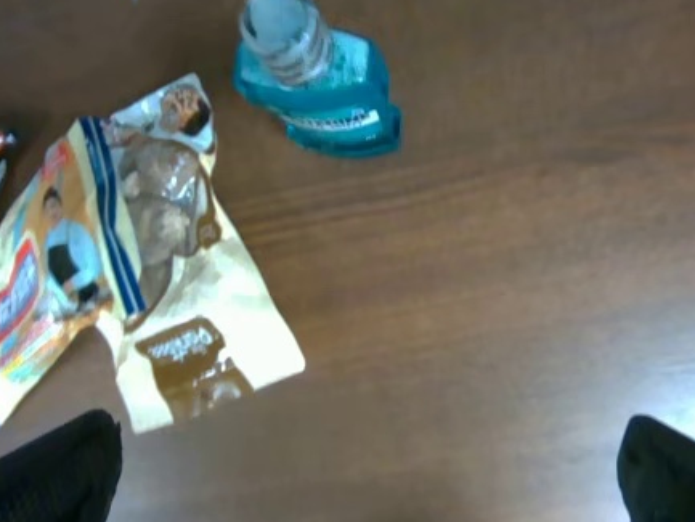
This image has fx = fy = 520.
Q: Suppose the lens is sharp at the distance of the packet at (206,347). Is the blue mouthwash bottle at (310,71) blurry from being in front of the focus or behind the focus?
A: in front of the focus
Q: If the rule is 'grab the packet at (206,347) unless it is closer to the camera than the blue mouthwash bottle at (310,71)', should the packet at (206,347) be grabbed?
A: yes
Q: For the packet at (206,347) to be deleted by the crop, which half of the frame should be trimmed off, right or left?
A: left
